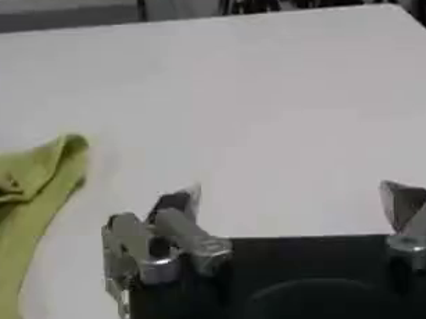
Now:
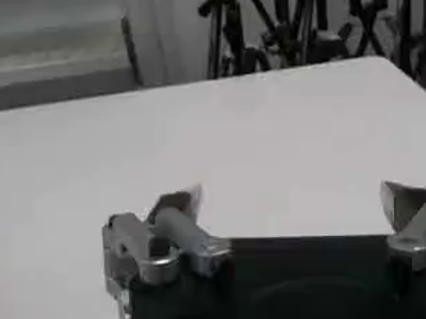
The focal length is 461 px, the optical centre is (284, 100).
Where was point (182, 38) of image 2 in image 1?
out of view
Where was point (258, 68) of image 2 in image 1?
[270, 10]
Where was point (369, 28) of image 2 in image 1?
out of view
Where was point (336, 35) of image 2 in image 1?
out of view
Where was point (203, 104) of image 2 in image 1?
[208, 41]
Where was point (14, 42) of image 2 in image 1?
out of view
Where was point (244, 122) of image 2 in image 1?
[250, 61]
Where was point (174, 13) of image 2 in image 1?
out of view
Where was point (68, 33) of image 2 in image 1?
out of view
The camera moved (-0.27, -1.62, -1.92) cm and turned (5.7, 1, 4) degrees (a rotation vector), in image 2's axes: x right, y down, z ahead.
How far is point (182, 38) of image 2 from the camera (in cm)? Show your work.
In image 1: out of view, so can't triangulate
Estimated depth ≈ 170.3 cm
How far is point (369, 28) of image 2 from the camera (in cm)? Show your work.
In image 1: out of view, so can't triangulate
Estimated depth ≈ 143.4 cm
